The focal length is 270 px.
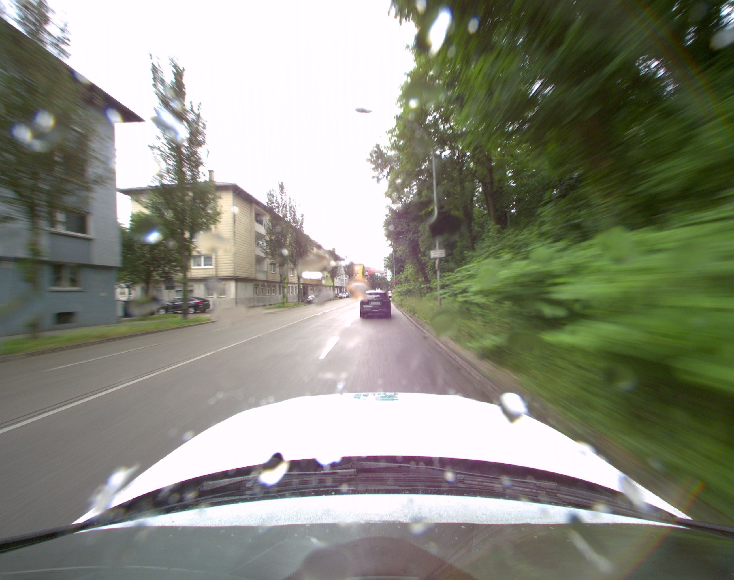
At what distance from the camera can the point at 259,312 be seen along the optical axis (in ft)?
84.2

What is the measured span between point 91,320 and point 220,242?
620 inches

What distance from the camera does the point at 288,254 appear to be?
31.9 m

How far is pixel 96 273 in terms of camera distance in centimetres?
1500

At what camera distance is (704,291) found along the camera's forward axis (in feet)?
6.38

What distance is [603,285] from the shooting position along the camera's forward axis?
1830 mm

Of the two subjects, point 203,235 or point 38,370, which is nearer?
point 38,370

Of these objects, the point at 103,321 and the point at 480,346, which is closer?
the point at 480,346

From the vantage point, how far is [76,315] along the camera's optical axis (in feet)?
46.1

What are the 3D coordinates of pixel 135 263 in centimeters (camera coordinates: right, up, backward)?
(-1504, 156, -1744)

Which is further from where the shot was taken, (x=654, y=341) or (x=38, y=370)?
(x=38, y=370)

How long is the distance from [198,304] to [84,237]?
1230cm

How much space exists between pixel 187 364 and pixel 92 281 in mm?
13982

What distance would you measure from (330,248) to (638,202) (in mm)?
60142

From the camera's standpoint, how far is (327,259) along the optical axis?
74.5 metres

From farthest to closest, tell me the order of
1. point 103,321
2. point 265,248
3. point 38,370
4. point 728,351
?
1. point 265,248
2. point 103,321
3. point 38,370
4. point 728,351

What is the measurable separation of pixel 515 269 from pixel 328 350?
16.2 ft

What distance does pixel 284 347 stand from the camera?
789cm

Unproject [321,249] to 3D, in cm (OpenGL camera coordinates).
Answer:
(-1240, 933, -6727)

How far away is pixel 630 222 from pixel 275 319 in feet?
53.4

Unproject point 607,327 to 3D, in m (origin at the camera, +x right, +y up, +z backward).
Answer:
(1.70, -0.28, -1.99)

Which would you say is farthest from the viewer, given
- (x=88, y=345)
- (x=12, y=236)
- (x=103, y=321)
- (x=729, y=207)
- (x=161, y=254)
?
(x=161, y=254)

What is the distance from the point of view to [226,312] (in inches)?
1055
